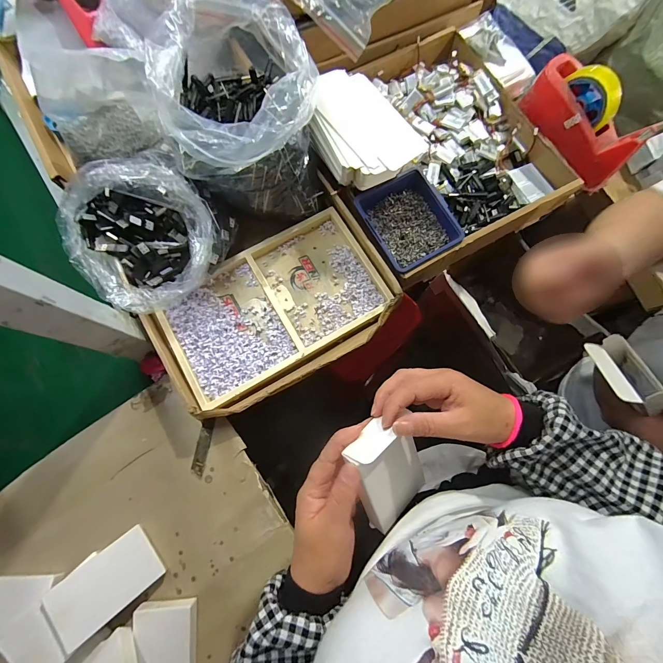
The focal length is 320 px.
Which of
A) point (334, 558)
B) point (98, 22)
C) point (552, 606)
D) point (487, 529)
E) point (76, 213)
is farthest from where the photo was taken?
point (98, 22)

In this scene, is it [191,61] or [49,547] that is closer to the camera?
[49,547]

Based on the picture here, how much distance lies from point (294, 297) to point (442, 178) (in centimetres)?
32.1

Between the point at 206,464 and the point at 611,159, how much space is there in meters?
0.772

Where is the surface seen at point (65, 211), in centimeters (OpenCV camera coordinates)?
(-33.9, -15.4, 40.9)

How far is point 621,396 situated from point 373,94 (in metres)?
0.478

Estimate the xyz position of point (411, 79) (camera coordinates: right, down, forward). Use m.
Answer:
(0.143, -0.453, 0.577)

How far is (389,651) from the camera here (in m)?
0.178

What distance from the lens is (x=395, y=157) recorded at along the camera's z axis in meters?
0.436

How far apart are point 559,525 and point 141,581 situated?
1.597ft

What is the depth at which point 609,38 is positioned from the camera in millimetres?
1012

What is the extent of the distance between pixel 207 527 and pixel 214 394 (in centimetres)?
18.2

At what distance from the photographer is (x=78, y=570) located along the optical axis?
40.2 cm

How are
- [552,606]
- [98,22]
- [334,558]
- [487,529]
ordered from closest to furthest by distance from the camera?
[552,606], [487,529], [334,558], [98,22]

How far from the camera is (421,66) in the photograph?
23.05 inches

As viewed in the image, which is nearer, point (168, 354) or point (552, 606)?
point (552, 606)

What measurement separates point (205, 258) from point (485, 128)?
522 millimetres

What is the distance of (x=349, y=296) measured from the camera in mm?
510

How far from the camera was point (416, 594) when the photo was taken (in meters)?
0.196

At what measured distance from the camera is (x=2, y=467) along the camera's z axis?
0.476m

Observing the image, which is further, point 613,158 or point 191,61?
point 191,61

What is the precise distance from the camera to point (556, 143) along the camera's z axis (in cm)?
53.2

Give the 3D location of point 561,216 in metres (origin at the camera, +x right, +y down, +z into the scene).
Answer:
(0.588, -0.294, 0.821)
